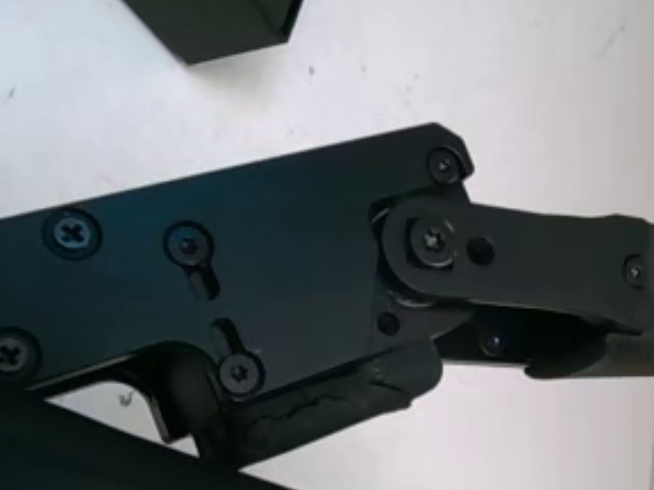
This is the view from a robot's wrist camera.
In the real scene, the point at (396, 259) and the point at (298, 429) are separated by 19 mm, point to point.
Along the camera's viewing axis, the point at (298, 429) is 88 mm out.
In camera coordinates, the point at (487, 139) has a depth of 453 mm.
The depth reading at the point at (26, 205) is 240 mm.
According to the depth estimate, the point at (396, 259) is 87 mm from the camera.
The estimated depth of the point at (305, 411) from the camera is 87 mm.
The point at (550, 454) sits 460 mm from the camera.
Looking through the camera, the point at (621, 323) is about 97 mm away.
